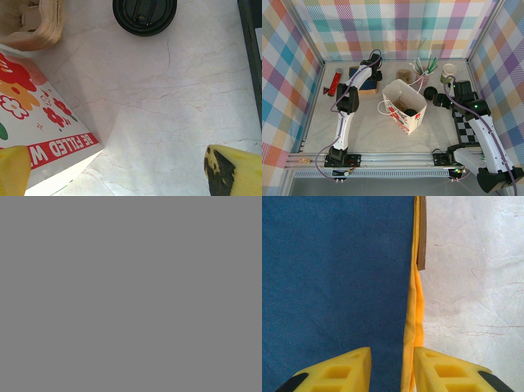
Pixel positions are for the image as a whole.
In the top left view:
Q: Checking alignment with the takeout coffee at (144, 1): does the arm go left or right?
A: Right
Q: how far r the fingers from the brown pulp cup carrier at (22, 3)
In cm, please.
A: ~34 centimetres
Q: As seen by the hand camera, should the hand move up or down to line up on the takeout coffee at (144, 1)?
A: Up
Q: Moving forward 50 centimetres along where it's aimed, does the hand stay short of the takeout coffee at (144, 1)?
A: No
